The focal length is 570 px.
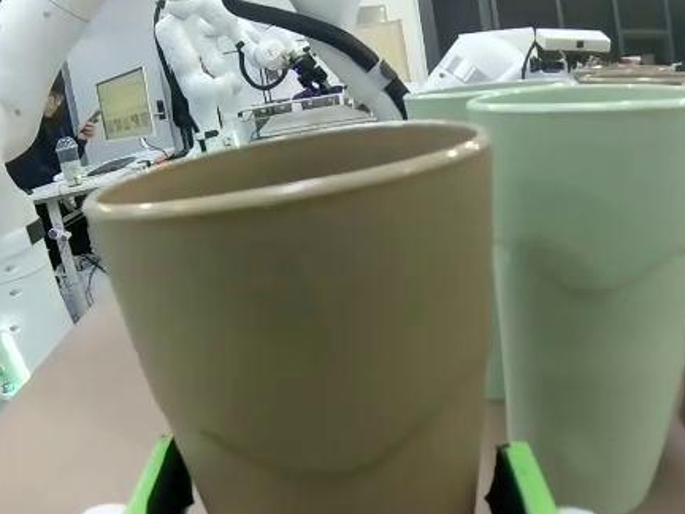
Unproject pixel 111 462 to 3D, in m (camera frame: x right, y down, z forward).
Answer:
(-0.128, 0.115, 0.284)

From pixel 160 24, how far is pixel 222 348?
7.521 feet

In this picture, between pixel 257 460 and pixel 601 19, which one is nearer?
pixel 257 460

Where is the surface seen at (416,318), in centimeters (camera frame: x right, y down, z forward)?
(1.1, 0.9, 8.3)

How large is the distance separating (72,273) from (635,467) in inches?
100.89

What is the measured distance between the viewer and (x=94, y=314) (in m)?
0.512

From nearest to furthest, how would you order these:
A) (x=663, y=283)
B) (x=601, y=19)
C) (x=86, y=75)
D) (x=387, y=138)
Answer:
(x=387, y=138)
(x=663, y=283)
(x=86, y=75)
(x=601, y=19)

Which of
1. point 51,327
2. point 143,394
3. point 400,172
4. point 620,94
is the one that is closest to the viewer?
point 400,172

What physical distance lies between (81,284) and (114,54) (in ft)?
6.572

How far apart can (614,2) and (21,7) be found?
6.231 meters

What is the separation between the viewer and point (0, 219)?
0.600m

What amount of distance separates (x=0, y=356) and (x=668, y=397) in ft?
2.302

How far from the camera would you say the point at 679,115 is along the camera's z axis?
13.5 cm

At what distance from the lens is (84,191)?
2115 millimetres

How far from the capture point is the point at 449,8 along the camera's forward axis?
204.88 inches

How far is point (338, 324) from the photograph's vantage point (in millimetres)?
78

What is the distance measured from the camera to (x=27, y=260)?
2.077 ft

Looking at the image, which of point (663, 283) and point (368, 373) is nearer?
point (368, 373)

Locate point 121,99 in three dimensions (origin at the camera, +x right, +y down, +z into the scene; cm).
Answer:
(-119.2, -86.8, 283.8)

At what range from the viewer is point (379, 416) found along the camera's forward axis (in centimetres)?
8.6

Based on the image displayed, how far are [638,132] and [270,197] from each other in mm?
115

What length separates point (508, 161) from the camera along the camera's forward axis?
0.534ft

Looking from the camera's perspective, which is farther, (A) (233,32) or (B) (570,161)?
(A) (233,32)
